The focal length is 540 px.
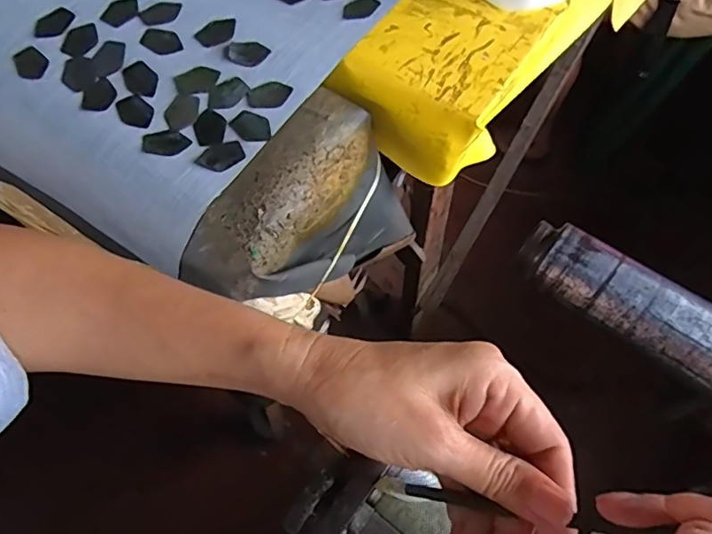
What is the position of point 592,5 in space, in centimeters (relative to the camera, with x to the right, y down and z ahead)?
(35.0, -38.8, 82.7)

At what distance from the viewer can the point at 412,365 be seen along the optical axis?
221 millimetres

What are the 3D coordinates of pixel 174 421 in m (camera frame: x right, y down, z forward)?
(-0.424, 0.362, 1.234)

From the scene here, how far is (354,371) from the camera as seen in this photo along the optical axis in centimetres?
21.9

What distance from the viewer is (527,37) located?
0.725 metres

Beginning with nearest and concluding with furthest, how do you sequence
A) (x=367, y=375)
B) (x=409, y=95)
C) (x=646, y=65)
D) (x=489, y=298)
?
(x=367, y=375) → (x=409, y=95) → (x=646, y=65) → (x=489, y=298)

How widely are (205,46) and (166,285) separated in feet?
1.792

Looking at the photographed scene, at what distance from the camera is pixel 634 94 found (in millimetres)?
1445

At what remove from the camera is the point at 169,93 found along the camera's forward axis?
2.186ft

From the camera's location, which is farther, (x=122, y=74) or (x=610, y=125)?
(x=610, y=125)

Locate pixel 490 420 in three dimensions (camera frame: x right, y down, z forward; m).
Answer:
(0.054, 0.062, 0.222)

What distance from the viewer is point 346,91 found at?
0.696 m

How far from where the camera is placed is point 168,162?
2.055 ft

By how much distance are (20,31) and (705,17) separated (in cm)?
129.1

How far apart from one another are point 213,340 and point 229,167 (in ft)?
1.395

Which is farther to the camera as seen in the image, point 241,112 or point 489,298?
point 489,298

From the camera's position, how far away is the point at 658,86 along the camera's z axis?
140.0 centimetres

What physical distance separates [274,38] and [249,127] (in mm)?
141

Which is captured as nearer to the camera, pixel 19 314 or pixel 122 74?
pixel 19 314

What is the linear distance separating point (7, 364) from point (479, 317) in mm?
1681

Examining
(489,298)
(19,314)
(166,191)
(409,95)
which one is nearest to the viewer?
(19,314)

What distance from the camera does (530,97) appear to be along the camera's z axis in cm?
107.1

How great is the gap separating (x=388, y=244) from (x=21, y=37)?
1.980 feet
